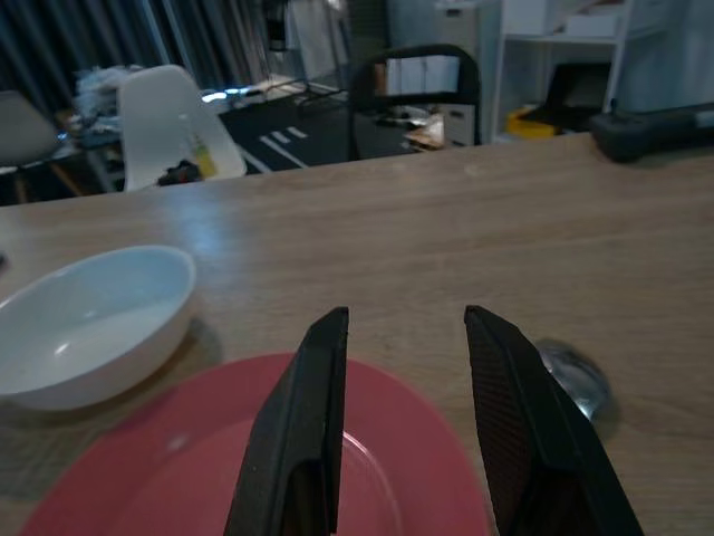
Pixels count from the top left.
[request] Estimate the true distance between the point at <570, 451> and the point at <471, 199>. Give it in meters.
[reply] ~0.431 meters
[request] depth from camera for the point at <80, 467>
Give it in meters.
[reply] ~0.243 meters
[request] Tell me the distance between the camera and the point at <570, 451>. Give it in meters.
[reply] ~0.066 meters
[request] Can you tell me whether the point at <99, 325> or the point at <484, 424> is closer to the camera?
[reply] the point at <484, 424>
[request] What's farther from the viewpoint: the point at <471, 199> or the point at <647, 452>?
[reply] the point at <471, 199>
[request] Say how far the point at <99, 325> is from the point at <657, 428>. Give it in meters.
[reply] ~0.377 meters
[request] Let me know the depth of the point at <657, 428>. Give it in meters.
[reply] ~0.224 meters
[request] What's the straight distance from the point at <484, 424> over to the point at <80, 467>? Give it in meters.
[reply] ~0.241 meters
